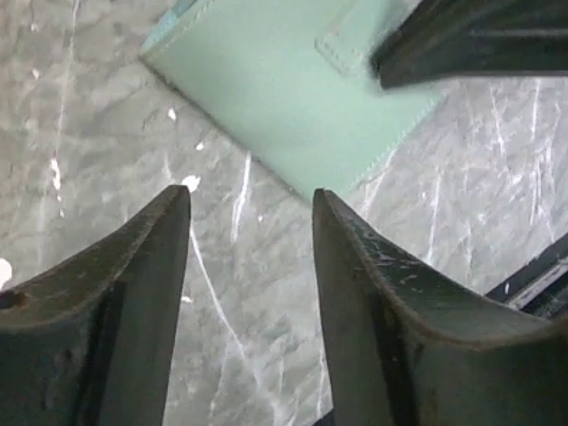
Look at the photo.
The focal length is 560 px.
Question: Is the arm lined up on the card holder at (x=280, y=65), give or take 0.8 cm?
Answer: no

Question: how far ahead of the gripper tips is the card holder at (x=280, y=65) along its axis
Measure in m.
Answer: 0.072 m

